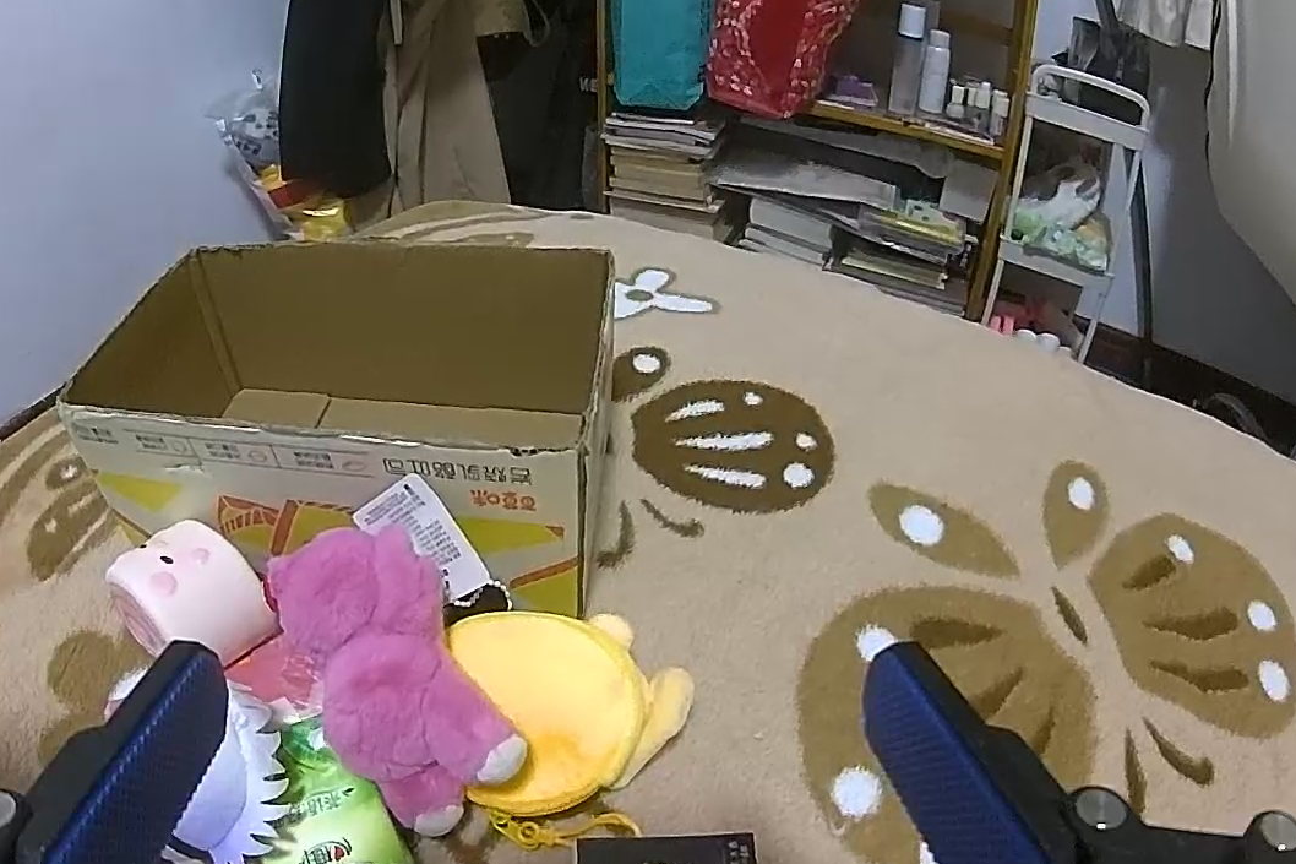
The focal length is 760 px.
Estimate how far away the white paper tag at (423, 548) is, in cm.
29.4
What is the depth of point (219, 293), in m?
0.414
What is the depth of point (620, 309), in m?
0.539
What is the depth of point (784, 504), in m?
0.382
